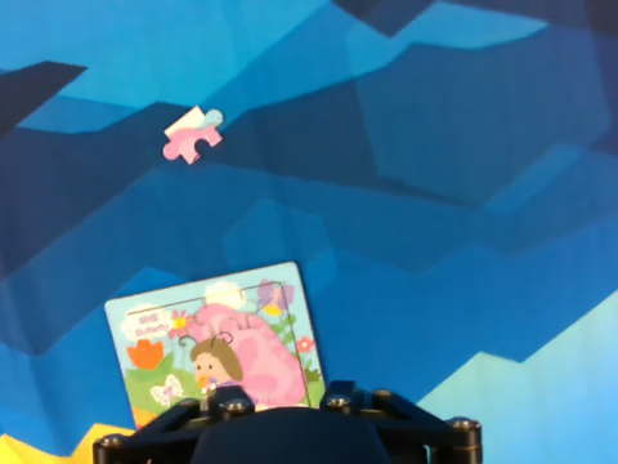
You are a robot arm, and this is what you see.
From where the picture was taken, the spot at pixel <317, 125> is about 42.9 cm away.
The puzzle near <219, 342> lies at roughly 44.4 cm from the camera.
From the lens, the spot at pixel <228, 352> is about 44.5 cm away.
